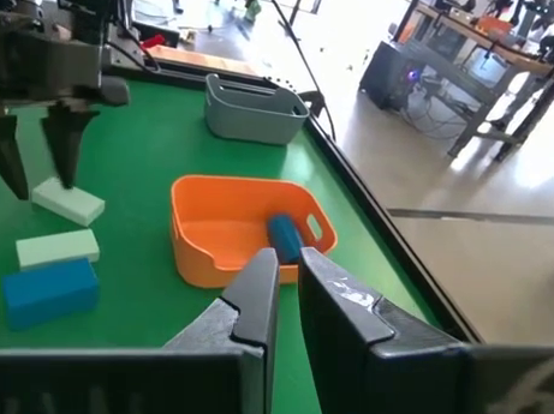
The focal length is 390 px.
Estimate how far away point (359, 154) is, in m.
2.663
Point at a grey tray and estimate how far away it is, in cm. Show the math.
Position in the image: (249, 117)
Opposite edges: (206, 103), (303, 123)
Size in the image = sqrt((303 - 206)^2 + (123 - 103)^2) = 99 px
Physical size: about 14.5 cm
Distance from the camera = focal length * physical size / size in the image = 390 * 14.5 / 99 = 57.1 cm
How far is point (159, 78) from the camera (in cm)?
64.1
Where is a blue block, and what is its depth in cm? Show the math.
Position in the image: (51, 291)
Opposite edges: (43, 268), (57, 317)
Size in the image = sqrt((57 - 43)^2 + (317 - 268)^2) = 51 px
Physical size: about 3.7 cm
Distance from the camera = focal length * physical size / size in the image = 390 * 3.7 / 51 = 28.3 cm
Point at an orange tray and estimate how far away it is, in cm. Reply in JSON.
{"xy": [225, 205], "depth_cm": 41.1}
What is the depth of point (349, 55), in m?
4.126
